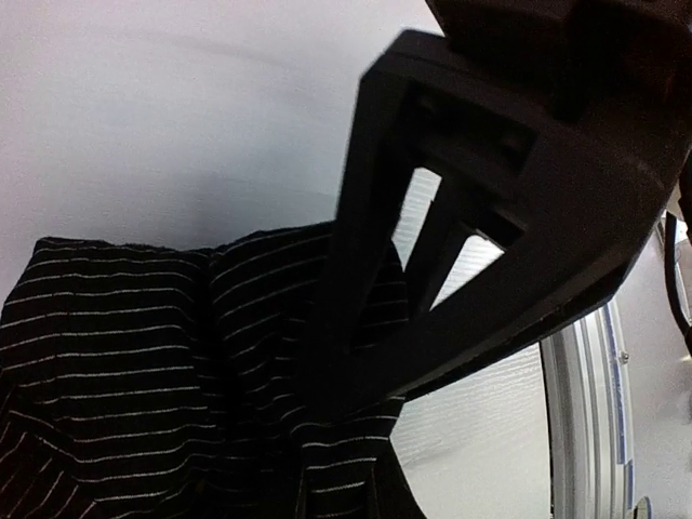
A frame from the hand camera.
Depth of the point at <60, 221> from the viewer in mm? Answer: 98
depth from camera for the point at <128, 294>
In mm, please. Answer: 93
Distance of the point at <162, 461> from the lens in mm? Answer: 74
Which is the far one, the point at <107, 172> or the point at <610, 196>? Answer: point at <107, 172>
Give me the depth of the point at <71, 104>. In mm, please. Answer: 109
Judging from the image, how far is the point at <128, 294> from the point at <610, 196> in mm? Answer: 112
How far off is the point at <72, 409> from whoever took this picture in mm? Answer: 70
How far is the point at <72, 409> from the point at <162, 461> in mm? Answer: 26
